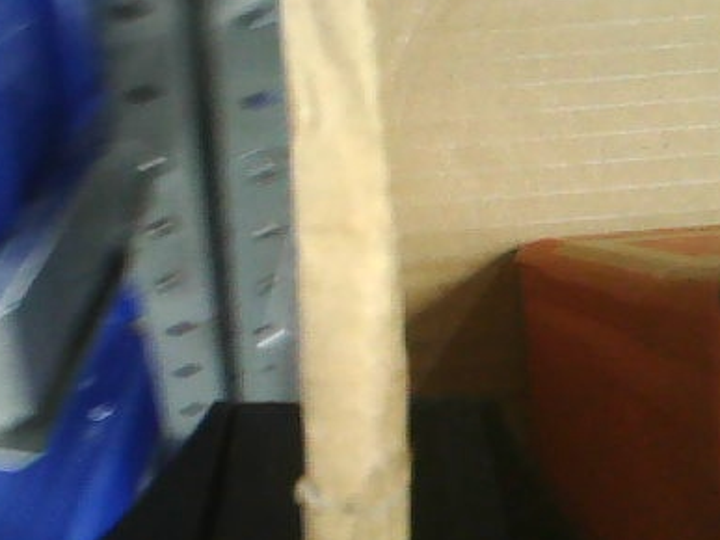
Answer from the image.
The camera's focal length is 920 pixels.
Prompt: Compare the point at <332, 295> with the smaller orange-brown box at <640, 444>: which one is closer to the camera?
Response: point at <332, 295>

Prompt: Compare the point at <668, 524> with the point at <311, 483>: which one is closer to the camera?
Response: point at <311, 483>

Prompt: Compare the point at <278, 496> with the point at <118, 13>: which one is closer to the camera?
Response: point at <278, 496>

Prompt: Compare the point at <196, 377> with the point at <369, 427>: which one is closer to the camera?
Response: point at <369, 427>

